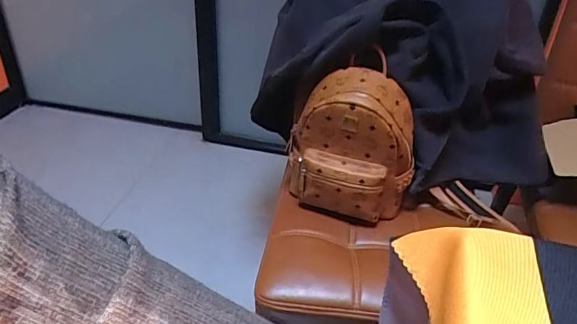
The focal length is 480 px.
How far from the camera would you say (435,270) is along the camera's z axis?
1.454 ft

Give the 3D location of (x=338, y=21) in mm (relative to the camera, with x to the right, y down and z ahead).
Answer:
(84, -235, 793)

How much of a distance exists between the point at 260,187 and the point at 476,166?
946 millimetres

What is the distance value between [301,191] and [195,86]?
1.272 meters

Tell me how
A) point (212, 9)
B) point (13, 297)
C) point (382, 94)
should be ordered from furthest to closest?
point (212, 9) → point (382, 94) → point (13, 297)

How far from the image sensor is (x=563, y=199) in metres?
0.952

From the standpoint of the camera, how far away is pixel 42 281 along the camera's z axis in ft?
0.559

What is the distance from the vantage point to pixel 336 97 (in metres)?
0.778

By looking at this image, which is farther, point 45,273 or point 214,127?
point 214,127

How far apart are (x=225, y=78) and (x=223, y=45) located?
12.7 centimetres

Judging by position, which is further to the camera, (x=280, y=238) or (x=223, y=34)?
(x=223, y=34)

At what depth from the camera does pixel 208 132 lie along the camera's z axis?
2029 mm

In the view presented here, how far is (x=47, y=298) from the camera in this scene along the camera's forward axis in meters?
0.171

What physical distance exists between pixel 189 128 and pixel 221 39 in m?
0.404

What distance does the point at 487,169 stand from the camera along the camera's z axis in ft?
3.202

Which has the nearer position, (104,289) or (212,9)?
(104,289)

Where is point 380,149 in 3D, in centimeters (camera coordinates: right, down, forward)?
(15.4, -2.2, 79.4)

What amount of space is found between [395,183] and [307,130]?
0.185 metres

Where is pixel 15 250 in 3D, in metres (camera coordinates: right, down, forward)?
(-0.095, 0.031, 0.166)

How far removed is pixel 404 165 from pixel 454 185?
19.2 centimetres

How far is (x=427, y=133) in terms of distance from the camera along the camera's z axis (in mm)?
889

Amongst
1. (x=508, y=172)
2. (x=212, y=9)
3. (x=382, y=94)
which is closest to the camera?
(x=382, y=94)

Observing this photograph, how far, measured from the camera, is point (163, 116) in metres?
2.305
